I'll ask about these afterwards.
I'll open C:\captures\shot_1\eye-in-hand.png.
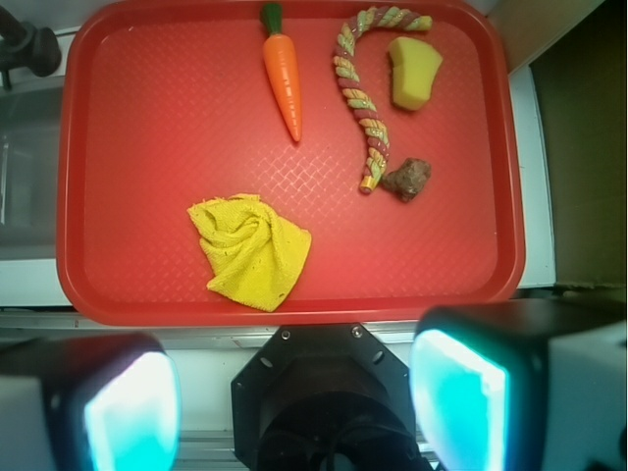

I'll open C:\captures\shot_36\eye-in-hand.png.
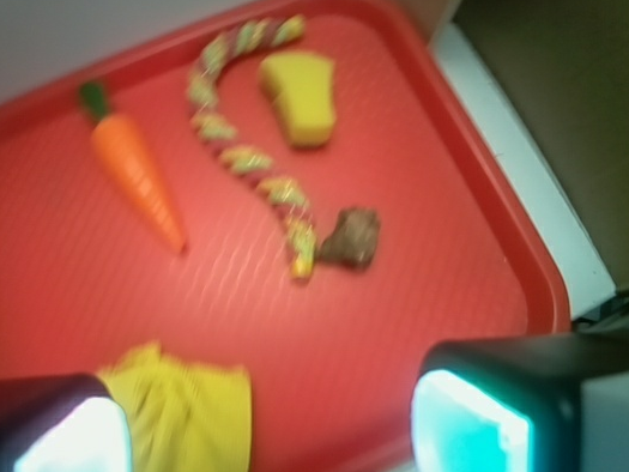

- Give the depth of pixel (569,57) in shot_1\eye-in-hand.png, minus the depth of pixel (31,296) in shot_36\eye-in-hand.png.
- 0.040 meters.
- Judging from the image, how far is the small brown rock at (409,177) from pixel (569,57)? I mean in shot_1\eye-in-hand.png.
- About 0.191 meters.
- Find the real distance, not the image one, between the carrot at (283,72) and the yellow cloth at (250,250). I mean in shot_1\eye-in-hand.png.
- About 0.158 meters.
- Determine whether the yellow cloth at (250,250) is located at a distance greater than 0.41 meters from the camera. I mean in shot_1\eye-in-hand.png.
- No.
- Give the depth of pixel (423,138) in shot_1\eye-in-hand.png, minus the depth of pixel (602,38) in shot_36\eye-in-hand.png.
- 0.081 meters.
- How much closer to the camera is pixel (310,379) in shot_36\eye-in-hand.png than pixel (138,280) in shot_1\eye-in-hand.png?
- 0.054 meters.
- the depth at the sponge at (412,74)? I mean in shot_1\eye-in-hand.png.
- About 0.269 meters.
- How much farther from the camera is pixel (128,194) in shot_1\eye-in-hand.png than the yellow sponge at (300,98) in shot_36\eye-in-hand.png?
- 0.042 meters.
